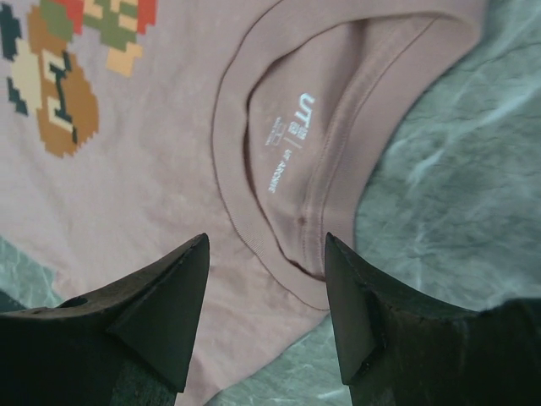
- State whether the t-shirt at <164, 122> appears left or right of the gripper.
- left
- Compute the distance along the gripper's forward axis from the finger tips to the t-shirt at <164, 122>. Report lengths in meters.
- 0.089 meters
